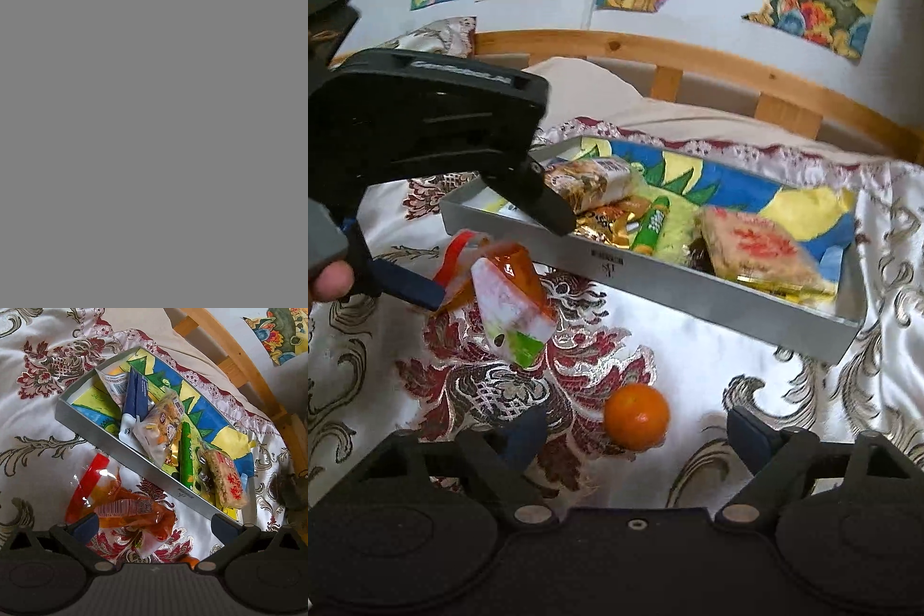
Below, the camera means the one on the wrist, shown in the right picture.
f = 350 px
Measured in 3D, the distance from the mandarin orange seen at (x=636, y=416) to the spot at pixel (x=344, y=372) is 18.3 cm.
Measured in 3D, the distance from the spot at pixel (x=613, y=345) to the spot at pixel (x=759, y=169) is 36.7 cm.
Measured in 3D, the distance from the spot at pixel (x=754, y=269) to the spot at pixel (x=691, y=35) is 57.9 cm.
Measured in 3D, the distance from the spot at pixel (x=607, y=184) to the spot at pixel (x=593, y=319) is 13.0 cm.
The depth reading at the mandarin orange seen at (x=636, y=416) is 16.4 cm.
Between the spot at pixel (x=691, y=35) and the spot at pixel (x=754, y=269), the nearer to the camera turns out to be the spot at pixel (x=754, y=269).
